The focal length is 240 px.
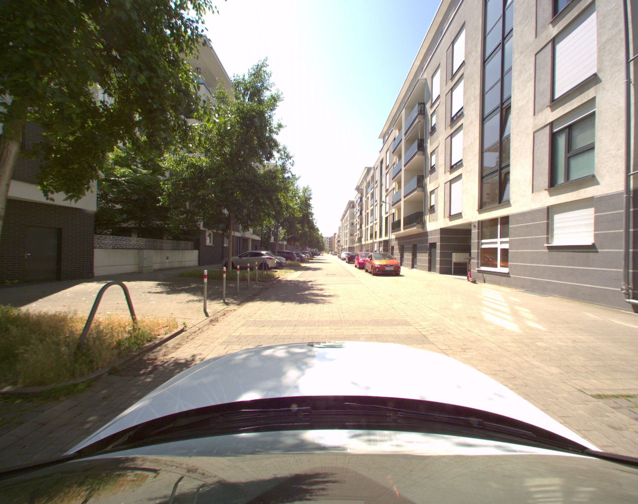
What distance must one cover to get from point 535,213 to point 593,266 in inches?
102

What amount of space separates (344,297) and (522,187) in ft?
26.8

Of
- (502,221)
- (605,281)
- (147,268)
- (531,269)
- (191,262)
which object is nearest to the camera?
(605,281)

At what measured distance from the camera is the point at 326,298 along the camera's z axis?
26.0 ft

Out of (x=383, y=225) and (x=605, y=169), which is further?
(x=383, y=225)

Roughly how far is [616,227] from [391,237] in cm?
2140

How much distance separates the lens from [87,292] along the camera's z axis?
7.68m

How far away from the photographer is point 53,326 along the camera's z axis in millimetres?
4170

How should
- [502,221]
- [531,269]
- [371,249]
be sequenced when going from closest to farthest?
[531,269]
[502,221]
[371,249]

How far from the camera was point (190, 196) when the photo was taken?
10.8 m

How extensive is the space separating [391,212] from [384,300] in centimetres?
2219

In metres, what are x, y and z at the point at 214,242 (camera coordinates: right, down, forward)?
(-10.19, -0.78, 22.23)

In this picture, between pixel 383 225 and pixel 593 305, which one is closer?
pixel 593 305

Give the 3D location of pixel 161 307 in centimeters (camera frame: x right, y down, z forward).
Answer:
(-423, 147, 621)

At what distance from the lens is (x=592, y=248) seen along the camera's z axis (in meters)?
6.76

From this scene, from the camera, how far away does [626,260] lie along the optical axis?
5993 millimetres

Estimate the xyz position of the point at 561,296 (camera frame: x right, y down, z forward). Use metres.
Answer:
(7.64, 1.45, 7.67)

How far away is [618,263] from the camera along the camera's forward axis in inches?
243

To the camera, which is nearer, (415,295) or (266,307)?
(266,307)

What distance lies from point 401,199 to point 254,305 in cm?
1930

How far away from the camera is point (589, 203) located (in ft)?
22.9

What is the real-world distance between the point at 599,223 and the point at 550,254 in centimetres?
169

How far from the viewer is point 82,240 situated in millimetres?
10297
